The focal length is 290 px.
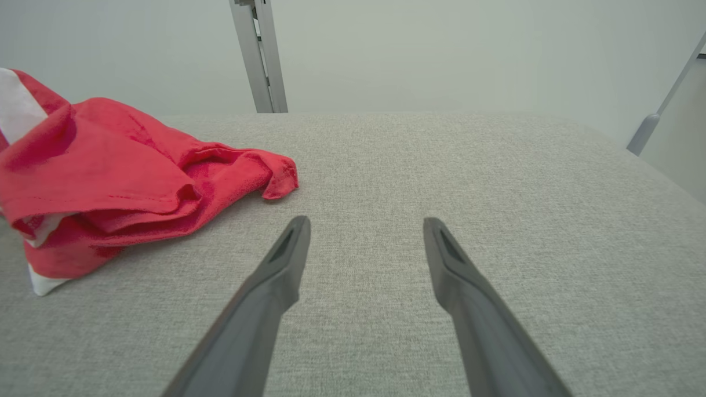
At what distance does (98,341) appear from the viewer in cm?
14.9

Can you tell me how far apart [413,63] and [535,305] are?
0.590 metres

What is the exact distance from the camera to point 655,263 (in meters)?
0.184

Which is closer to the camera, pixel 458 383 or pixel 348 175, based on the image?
pixel 458 383

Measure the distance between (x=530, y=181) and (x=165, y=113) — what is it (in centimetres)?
77.3

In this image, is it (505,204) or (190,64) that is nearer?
(505,204)

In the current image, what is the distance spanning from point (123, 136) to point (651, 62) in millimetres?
1001

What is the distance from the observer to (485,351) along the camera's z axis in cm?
6.1

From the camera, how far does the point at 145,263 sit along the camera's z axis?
0.185 metres

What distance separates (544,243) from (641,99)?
0.814 metres

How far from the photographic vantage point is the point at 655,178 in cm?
26.7

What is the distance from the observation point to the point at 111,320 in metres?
0.158

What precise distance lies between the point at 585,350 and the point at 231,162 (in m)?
0.271

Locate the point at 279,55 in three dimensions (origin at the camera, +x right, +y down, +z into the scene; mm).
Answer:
(-158, -308, 616)

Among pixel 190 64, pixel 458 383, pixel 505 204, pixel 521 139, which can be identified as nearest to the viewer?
pixel 458 383

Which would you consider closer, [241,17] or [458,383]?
[458,383]

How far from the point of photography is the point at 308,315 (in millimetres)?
159

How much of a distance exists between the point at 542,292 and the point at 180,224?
0.771ft

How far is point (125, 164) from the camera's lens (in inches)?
7.49

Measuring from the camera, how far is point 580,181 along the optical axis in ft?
0.839

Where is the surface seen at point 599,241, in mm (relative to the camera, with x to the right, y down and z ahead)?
(177, 31, 200)

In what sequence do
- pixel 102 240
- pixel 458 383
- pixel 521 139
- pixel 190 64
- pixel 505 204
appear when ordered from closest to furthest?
pixel 458 383 → pixel 102 240 → pixel 505 204 → pixel 521 139 → pixel 190 64

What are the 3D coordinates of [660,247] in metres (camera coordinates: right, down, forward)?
(0.223, 0.035, 0.196)
